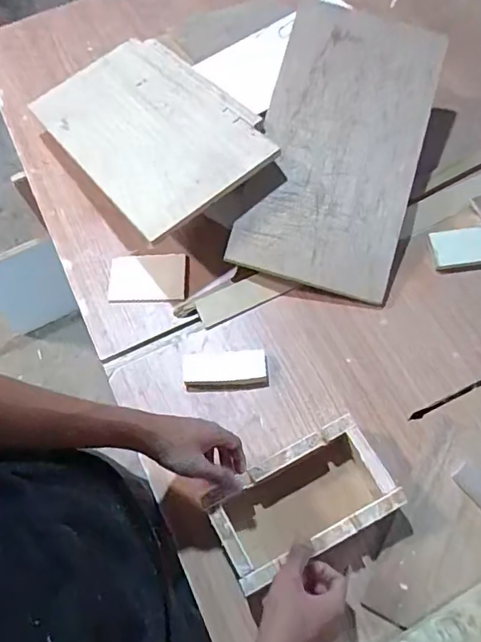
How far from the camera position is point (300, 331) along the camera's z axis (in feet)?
2.321

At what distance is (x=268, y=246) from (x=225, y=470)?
326 millimetres

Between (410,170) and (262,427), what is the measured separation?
43.2 cm

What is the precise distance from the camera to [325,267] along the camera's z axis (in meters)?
0.721

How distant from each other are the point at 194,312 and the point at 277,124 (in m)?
0.299

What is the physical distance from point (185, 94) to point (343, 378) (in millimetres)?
493

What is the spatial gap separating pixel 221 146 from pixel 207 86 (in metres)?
0.132

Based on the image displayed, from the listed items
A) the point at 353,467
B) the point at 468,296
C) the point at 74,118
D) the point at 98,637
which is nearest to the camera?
the point at 98,637

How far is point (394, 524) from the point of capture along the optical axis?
22.79 inches

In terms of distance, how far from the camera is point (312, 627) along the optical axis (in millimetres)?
456

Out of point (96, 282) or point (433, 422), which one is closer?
point (433, 422)

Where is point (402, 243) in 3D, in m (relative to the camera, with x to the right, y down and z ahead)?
(0.238, -0.113, 0.748)

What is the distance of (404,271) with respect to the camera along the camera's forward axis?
0.727 meters

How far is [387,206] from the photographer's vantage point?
0.732 meters

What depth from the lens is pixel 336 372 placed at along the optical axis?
0.680 meters

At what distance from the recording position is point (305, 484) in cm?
61.5

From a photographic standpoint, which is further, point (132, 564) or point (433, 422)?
point (433, 422)

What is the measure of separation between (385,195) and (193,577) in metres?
0.575

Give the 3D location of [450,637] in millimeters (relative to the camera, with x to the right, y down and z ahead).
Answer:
(220, 332, 515)

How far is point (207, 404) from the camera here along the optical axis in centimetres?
66.8

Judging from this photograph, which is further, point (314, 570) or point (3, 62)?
point (3, 62)

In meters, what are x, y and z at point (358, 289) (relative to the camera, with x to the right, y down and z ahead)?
(0.168, -0.044, 0.716)

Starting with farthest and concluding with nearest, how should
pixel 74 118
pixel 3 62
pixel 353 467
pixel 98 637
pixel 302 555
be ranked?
pixel 3 62
pixel 74 118
pixel 353 467
pixel 302 555
pixel 98 637
